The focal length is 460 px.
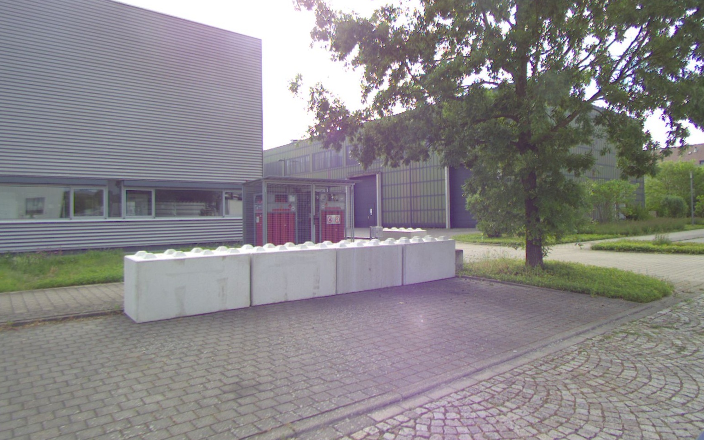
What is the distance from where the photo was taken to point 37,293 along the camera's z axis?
25.7 ft

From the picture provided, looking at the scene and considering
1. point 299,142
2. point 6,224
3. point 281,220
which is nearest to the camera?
point 299,142

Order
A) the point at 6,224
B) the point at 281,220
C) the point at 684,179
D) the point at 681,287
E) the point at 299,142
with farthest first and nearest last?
1. the point at 684,179
2. the point at 6,224
3. the point at 281,220
4. the point at 299,142
5. the point at 681,287

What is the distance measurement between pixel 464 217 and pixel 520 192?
2667 centimetres

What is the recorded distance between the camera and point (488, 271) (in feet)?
32.0

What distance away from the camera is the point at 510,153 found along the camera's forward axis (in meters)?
11.4

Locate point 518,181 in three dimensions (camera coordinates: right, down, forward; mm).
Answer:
(3783, -845, 10329)

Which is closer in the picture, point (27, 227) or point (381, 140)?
point (381, 140)

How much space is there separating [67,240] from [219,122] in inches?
264

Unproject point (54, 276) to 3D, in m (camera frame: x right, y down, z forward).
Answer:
(-5.90, 1.07, 9.10)

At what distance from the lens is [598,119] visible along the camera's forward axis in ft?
31.1

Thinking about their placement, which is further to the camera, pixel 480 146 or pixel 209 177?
pixel 209 177

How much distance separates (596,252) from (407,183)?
1000 inches

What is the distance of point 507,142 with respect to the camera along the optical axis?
10.2 meters

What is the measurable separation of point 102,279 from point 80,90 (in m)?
9.08

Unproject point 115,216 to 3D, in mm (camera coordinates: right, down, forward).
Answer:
(-8209, -111, 15896)

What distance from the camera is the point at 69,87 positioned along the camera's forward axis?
14.9 meters

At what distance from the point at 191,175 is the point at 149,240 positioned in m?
2.77

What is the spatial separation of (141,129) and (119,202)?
2605mm

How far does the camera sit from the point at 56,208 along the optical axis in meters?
18.5

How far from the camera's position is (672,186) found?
2041 inches

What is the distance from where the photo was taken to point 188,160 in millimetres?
17349
